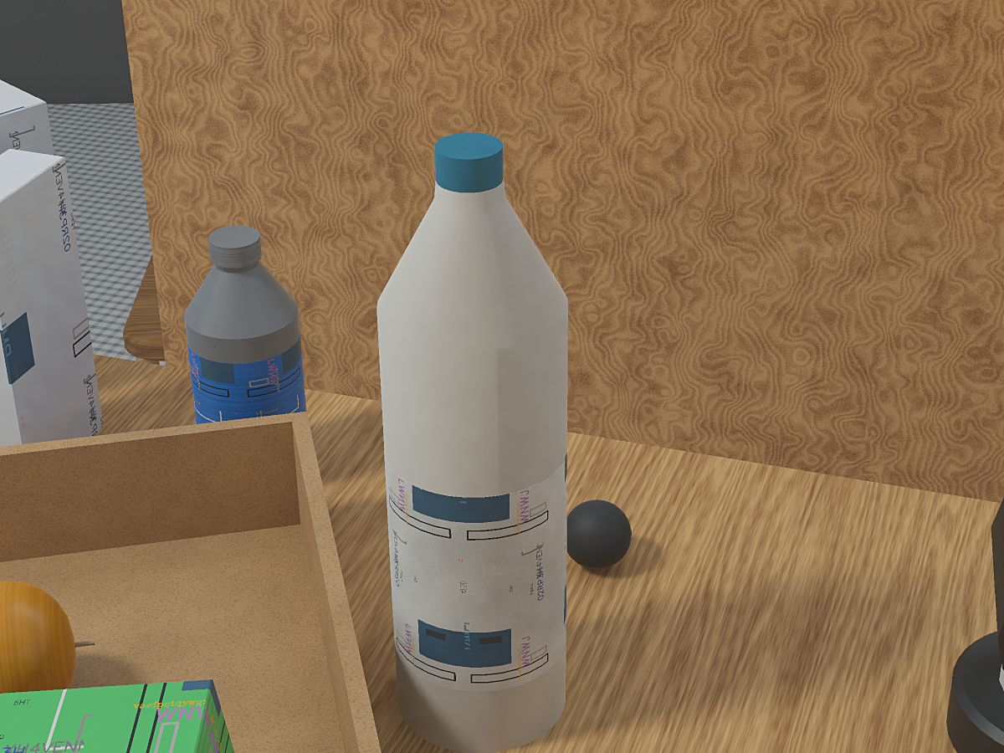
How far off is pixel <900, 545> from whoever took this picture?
1072 millimeters

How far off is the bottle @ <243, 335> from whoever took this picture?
1063 millimeters

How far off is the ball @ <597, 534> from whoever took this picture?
1031 millimeters

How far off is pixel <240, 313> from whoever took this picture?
1064 millimeters

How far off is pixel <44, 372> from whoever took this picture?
1120 millimeters

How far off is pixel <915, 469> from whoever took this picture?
1410 millimeters

